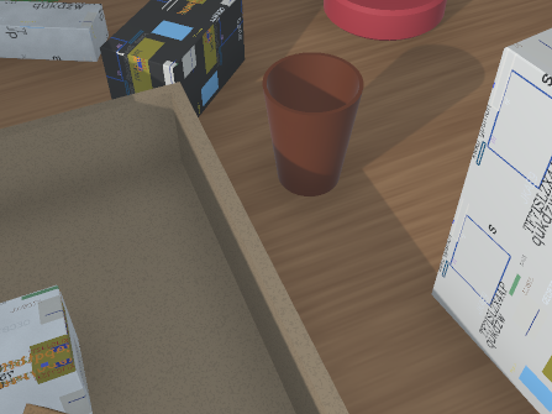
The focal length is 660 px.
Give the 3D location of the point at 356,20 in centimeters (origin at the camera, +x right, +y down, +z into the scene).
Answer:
(7.9, -18.4, 64.6)

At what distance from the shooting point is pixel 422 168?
54.0 cm

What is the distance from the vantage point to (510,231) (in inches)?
14.13

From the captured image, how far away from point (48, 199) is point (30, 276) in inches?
2.89

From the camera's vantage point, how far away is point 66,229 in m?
0.496

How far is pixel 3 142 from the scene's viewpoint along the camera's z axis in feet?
1.514

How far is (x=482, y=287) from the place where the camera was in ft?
1.325

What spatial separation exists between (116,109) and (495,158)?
0.272 m

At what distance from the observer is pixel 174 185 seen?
0.525 meters

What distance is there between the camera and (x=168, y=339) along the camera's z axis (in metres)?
0.435

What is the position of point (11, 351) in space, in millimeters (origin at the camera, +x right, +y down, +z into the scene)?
(-147, 80, 364)

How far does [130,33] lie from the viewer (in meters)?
0.540

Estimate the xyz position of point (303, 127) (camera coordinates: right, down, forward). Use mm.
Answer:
(19, -55, 455)

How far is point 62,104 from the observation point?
59.6cm
